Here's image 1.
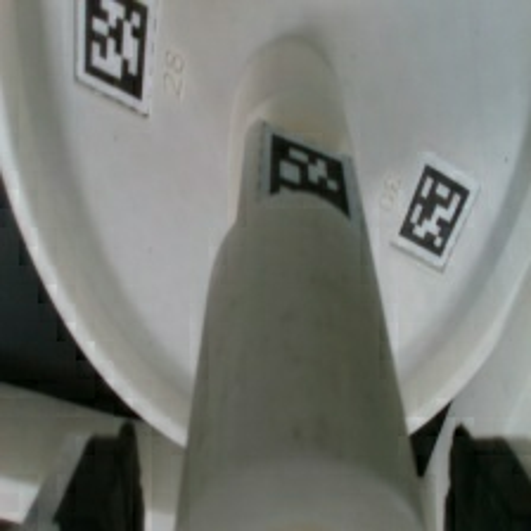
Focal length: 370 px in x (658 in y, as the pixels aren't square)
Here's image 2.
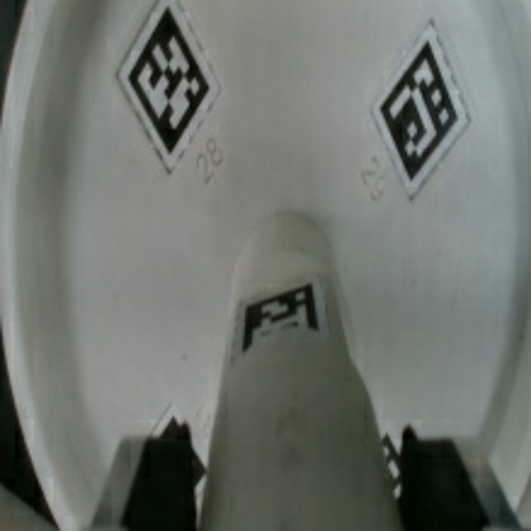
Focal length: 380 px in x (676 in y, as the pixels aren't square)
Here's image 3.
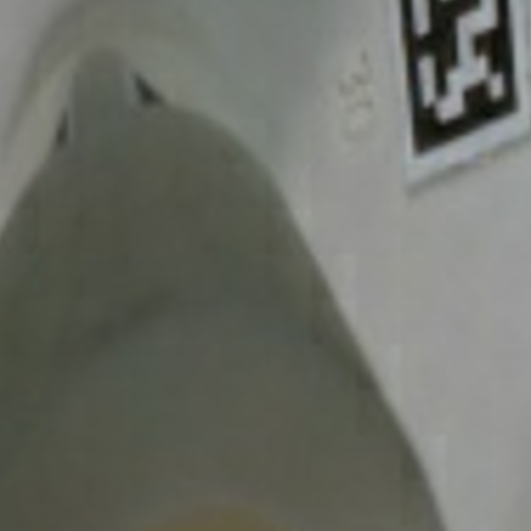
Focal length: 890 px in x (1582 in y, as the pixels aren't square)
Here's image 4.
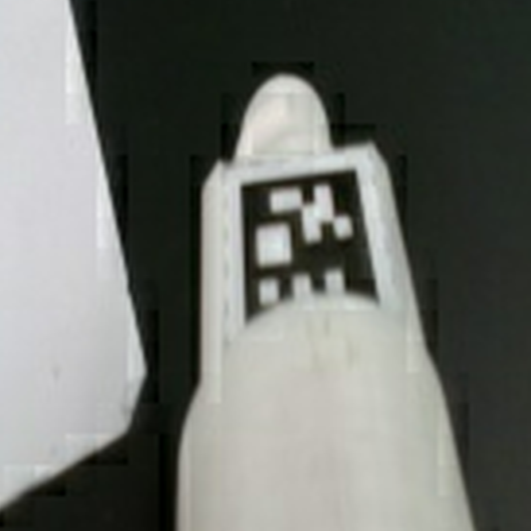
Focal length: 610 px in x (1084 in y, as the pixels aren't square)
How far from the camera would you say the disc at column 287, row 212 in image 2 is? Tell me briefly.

It's 14.7 centimetres away.

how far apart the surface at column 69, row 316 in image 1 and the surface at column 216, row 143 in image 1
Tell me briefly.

Approximately 8.3 centimetres.

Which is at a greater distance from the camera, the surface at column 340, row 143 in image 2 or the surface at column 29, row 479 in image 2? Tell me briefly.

Probably the surface at column 29, row 479 in image 2.

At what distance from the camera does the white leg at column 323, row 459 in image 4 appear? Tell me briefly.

It's 7.0 centimetres away.

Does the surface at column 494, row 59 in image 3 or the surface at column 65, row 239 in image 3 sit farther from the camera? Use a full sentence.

I'd go with the surface at column 494, row 59 in image 3.

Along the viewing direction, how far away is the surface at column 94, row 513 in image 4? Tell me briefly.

11.7 centimetres.

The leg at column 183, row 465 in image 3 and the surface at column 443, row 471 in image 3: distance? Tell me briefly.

Around 12.4 centimetres, point to point.

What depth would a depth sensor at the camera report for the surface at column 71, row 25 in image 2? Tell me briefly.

About 13.0 centimetres from the camera.

